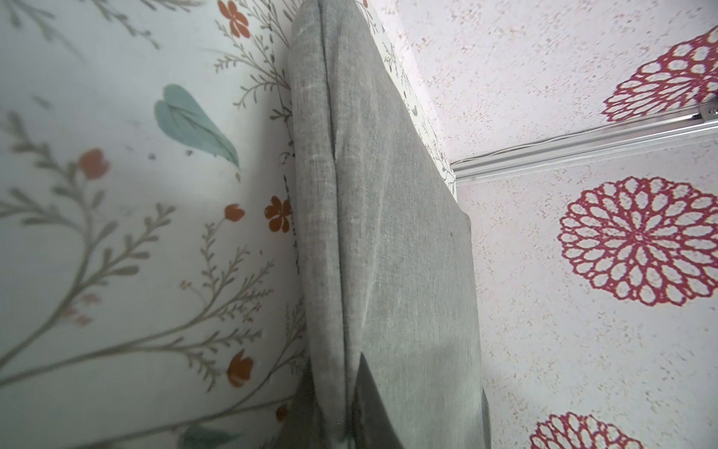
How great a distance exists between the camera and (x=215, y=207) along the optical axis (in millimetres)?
90

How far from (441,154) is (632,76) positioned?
271mm

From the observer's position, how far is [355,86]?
0.367 ft

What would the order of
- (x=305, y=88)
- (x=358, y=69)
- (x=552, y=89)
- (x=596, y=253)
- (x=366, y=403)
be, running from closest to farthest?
1. (x=366, y=403)
2. (x=305, y=88)
3. (x=358, y=69)
4. (x=552, y=89)
5. (x=596, y=253)

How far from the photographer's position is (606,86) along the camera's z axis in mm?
383

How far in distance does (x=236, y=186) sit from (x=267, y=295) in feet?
0.140

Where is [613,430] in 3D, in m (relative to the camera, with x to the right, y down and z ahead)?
(0.429, 0.309, 0.397)

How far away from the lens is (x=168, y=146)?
8.0 centimetres

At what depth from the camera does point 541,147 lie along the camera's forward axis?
0.508 meters

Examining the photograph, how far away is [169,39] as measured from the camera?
0.276 ft

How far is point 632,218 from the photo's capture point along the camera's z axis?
44.2 centimetres

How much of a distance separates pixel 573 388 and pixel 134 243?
25.15 inches

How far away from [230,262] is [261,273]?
0.014 metres

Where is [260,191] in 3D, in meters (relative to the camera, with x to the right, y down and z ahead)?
(-0.035, -0.012, 0.107)

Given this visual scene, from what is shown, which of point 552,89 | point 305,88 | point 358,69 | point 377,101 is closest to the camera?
point 305,88

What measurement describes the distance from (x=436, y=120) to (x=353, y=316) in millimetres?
454

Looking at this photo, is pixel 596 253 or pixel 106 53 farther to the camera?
pixel 596 253

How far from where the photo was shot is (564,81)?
1.230ft

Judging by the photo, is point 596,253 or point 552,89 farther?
point 596,253

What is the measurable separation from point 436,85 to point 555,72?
16.5 centimetres

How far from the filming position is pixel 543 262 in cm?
49.6

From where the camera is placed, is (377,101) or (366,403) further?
(377,101)

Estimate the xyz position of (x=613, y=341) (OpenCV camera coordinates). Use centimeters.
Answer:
(45.3, 18.7, 41.9)
